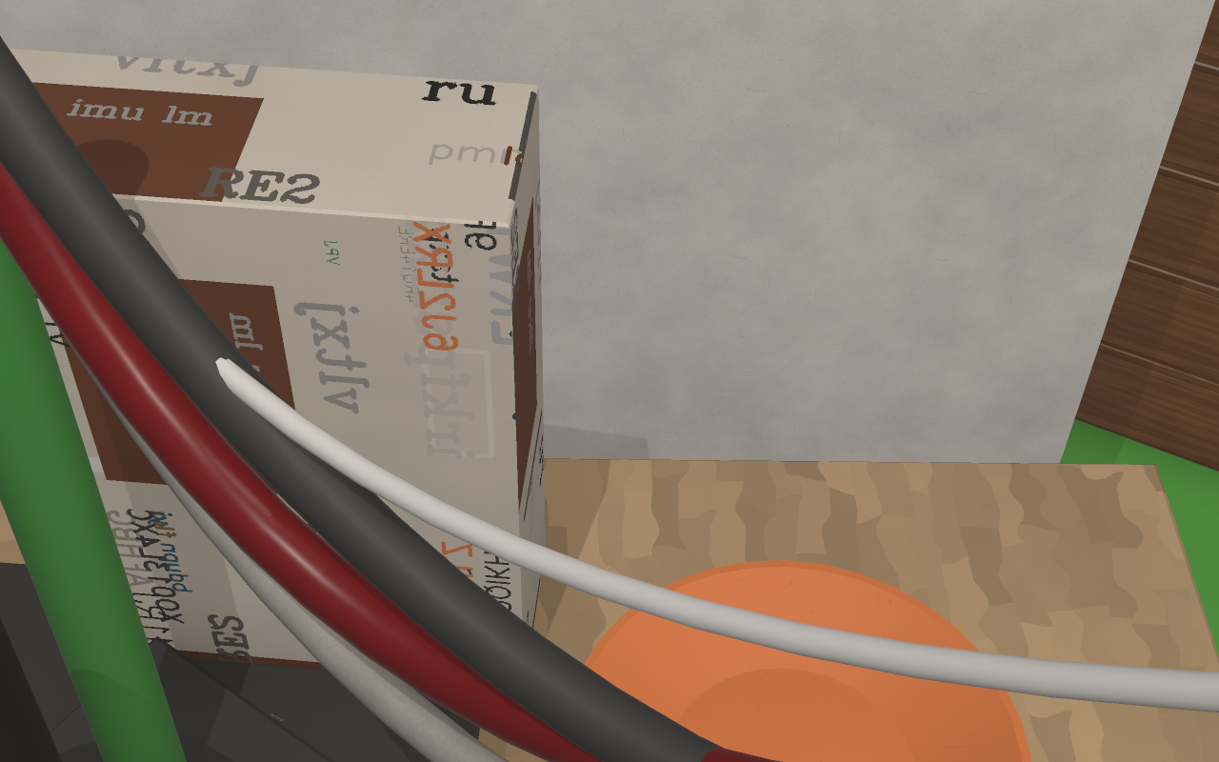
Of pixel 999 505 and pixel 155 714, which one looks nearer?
pixel 155 714

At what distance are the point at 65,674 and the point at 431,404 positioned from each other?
20.0cm

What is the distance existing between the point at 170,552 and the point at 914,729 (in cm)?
25.9

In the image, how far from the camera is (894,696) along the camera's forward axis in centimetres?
55.6

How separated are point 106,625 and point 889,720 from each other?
10.53 inches

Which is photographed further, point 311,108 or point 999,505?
point 999,505

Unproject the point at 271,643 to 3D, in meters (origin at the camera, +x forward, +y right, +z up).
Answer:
(0.557, -0.118, -0.092)

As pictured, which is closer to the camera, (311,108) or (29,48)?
(311,108)

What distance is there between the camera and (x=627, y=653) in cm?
55.2

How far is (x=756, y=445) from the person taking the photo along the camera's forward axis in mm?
800

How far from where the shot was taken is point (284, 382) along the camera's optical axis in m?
0.46

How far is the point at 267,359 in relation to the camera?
1.491 feet

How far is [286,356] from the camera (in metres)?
0.45

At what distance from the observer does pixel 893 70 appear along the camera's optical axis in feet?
2.10

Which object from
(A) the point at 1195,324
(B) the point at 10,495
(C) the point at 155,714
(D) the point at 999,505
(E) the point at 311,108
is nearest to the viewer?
(B) the point at 10,495

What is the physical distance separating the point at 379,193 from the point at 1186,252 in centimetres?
120.0

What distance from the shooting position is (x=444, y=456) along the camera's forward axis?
1.568 feet

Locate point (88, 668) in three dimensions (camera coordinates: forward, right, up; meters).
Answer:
(0.448, -0.147, -0.081)

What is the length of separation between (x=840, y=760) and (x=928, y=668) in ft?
1.08

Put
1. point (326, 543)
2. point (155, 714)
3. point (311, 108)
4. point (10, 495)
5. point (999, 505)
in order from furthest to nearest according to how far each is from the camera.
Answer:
point (999, 505), point (155, 714), point (311, 108), point (10, 495), point (326, 543)

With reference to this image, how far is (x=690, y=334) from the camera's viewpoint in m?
0.74

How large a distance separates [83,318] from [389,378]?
0.14 m

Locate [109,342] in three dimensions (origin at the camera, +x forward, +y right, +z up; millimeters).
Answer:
(327, -103, 8)
